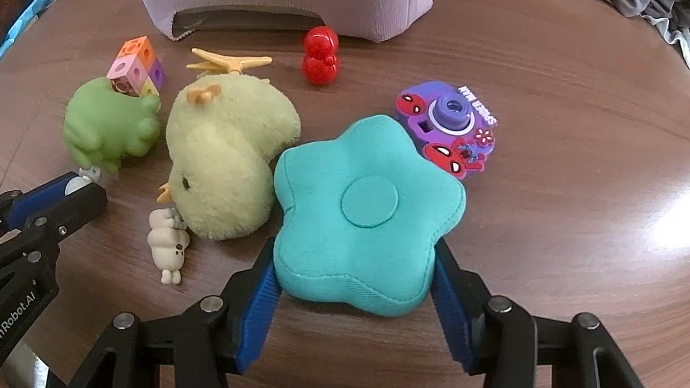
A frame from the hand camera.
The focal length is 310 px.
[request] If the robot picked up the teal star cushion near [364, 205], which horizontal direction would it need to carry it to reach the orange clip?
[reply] left
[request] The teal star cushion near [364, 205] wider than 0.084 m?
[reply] no
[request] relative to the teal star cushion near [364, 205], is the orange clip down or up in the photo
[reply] up
